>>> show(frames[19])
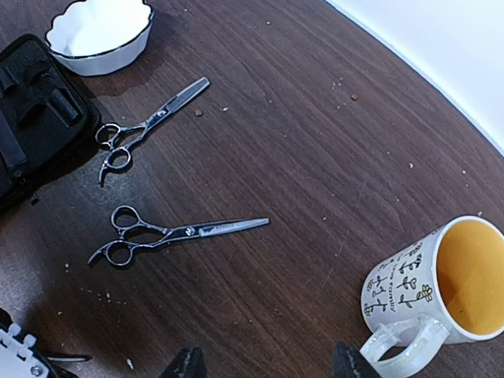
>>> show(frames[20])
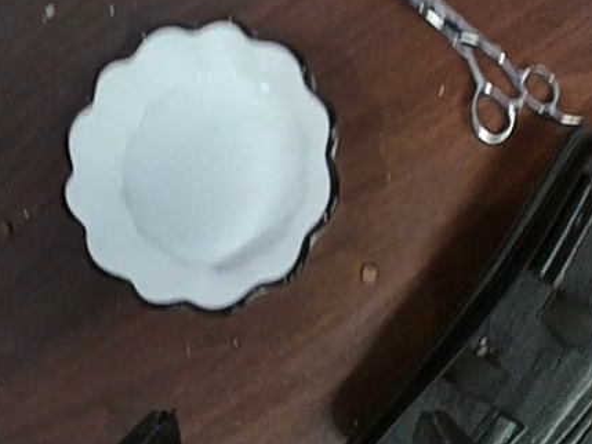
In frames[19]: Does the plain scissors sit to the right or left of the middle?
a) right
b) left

b)

